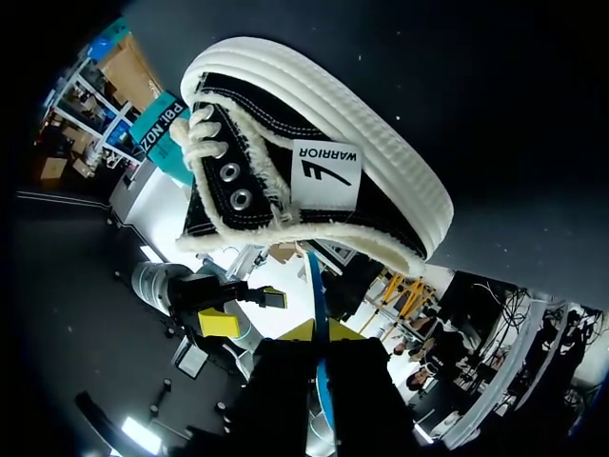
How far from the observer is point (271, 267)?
3.057 m

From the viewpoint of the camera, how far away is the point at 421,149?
0.310ft

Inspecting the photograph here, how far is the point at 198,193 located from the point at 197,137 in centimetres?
3.8

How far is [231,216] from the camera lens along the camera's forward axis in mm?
89

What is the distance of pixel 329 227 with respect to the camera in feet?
0.321

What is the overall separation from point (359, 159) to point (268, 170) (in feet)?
0.148

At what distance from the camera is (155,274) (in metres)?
0.257

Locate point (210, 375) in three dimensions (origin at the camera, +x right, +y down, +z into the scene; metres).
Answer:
(-1.882, 2.360, 2.597)

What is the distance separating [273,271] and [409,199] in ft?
10.159

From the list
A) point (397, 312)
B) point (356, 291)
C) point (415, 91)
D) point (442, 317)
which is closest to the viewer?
point (415, 91)

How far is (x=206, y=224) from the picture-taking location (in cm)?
9.2

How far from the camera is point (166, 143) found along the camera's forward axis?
0.306 metres

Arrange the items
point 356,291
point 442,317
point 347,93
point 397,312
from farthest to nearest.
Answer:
point 397,312
point 356,291
point 442,317
point 347,93

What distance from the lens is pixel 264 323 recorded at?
3108mm

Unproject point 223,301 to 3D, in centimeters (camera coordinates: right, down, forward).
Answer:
(-13.2, 8.3, 25.2)

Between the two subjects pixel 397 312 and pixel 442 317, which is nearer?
pixel 442 317

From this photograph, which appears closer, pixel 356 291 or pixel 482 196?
pixel 482 196

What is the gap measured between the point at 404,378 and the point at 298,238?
5359 millimetres

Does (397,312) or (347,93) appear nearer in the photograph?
(347,93)

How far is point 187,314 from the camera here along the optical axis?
0.657 feet

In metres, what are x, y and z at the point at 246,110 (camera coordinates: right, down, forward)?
(-0.040, -0.075, 0.091)

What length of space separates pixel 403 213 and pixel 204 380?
13.186 ft

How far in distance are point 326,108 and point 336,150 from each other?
0.026 metres
